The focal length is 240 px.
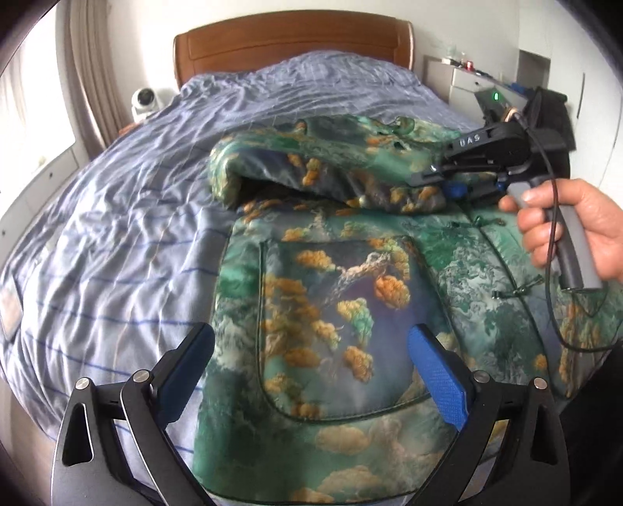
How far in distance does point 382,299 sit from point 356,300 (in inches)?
0.75

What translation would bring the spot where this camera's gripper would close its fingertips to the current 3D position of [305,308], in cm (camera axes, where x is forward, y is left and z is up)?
(3.6, 0.3, 0.1)

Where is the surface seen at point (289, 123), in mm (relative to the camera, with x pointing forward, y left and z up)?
(415, 39, 267)

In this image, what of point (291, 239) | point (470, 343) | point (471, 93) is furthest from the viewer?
point (471, 93)

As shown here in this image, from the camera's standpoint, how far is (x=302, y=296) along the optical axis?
17.1cm

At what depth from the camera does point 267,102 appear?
0.733 meters

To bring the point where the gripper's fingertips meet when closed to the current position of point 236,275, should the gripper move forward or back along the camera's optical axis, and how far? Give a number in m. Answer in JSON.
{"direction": "forward", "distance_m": 0.053}

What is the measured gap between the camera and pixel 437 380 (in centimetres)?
7.7

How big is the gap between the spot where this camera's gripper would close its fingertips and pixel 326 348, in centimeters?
3.0

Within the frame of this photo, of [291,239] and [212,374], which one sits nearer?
[212,374]

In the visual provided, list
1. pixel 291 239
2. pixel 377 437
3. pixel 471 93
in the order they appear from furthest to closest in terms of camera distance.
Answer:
pixel 471 93 > pixel 291 239 > pixel 377 437

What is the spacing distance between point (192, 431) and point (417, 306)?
0.618 feet

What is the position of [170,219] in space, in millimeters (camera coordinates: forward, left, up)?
(270, 179, 52)

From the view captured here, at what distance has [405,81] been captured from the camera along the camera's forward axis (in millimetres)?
1044

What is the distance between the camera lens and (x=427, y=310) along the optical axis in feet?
0.512

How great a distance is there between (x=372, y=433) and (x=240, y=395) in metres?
0.081

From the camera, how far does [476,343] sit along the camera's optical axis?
139mm

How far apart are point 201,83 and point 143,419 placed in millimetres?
1663

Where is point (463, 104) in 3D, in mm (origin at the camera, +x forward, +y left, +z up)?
(1251, -1163, 1175)

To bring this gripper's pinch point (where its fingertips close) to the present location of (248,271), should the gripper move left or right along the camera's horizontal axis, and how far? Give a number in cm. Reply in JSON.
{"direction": "left", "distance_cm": 4.8}

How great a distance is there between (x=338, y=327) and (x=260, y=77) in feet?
5.304

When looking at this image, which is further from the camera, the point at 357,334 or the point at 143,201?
the point at 143,201

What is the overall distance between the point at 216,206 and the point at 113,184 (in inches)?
12.46

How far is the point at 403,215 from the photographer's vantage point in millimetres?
231

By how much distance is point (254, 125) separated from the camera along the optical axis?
45.3 cm

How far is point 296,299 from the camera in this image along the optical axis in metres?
0.169

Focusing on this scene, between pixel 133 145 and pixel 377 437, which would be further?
pixel 133 145
